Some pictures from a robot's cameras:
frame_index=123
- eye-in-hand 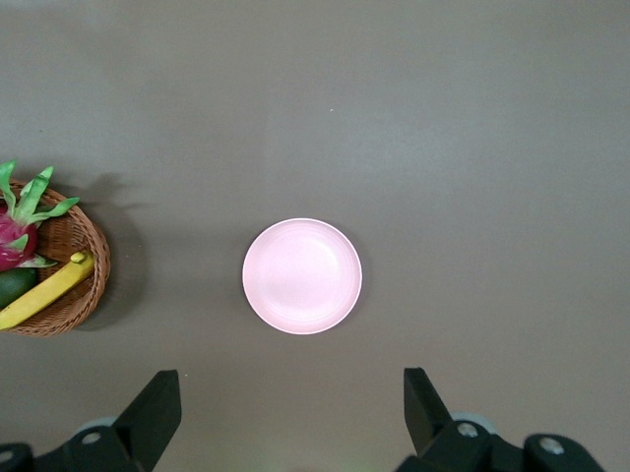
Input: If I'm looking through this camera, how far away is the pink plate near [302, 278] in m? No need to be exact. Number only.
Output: 0.64
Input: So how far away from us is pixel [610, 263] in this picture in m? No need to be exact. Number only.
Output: 0.64
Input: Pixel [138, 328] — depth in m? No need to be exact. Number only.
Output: 0.67
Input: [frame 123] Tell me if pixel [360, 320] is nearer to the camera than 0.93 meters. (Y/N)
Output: Y
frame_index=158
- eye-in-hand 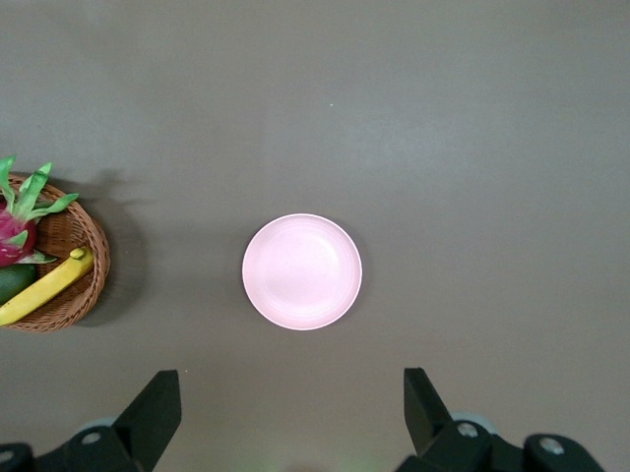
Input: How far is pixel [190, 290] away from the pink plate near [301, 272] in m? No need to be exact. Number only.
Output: 0.20
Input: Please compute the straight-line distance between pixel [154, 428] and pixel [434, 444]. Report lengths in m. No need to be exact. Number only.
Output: 0.09
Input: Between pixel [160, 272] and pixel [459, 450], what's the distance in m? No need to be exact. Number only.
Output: 0.64
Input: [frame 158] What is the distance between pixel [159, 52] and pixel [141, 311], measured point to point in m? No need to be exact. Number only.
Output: 0.44
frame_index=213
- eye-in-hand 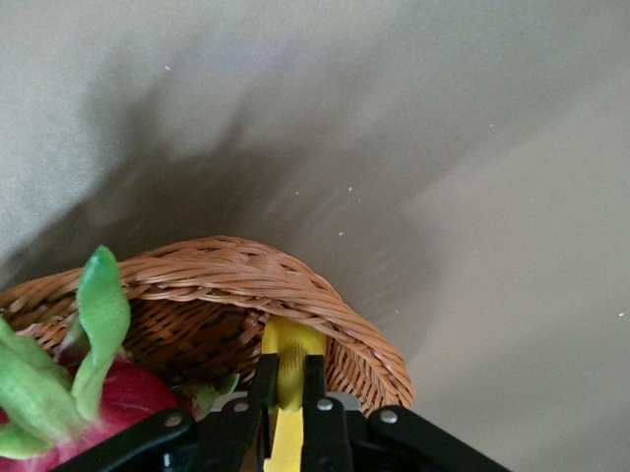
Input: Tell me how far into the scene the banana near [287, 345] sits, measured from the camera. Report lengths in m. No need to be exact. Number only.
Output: 0.17
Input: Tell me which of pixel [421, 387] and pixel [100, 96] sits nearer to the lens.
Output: pixel [100, 96]
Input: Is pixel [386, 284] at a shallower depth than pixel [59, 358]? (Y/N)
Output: N
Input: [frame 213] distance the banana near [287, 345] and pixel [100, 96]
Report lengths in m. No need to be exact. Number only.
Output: 0.14
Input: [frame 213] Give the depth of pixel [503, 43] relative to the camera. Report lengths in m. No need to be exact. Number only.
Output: 0.17
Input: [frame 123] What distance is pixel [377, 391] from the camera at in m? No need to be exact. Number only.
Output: 0.68
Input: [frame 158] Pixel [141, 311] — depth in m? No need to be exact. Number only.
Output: 0.67
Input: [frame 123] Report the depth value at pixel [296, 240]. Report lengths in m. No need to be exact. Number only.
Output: 0.64
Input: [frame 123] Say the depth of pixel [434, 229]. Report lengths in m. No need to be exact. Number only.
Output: 0.64
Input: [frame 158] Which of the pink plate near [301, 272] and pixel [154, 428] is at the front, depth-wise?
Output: pixel [154, 428]
